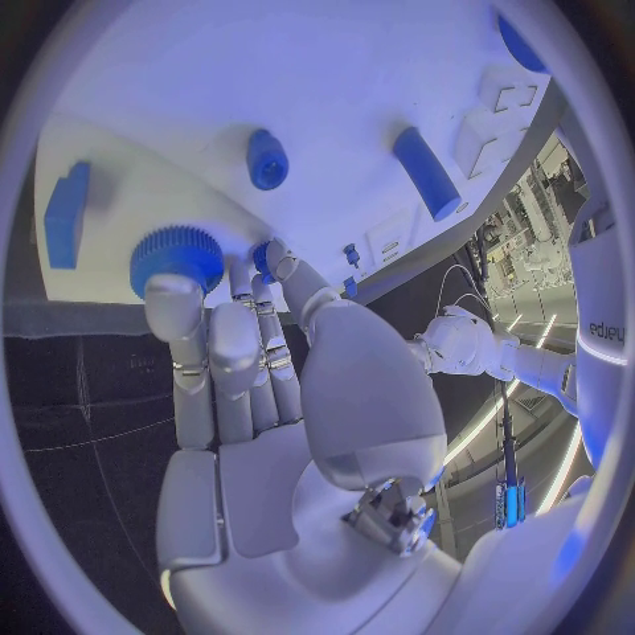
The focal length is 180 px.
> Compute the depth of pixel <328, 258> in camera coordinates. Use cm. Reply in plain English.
From the viewpoint of this photo, pixel <328, 258> is 18.9 cm away.
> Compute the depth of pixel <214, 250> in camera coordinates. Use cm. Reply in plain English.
From the viewpoint of this photo, pixel <214, 250> is 9.9 cm away.
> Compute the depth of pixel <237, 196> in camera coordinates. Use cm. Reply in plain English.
From the viewpoint of this photo, pixel <237, 196> is 7.2 cm away.
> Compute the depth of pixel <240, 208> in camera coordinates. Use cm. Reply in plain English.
From the viewpoint of this photo, pixel <240, 208> is 8.8 cm away.
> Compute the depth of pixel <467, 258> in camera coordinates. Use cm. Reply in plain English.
From the viewpoint of this photo, pixel <467, 258> is 59.6 cm away.
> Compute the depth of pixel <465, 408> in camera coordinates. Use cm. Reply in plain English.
From the viewpoint of this photo, pixel <465, 408> is 98.7 cm away.
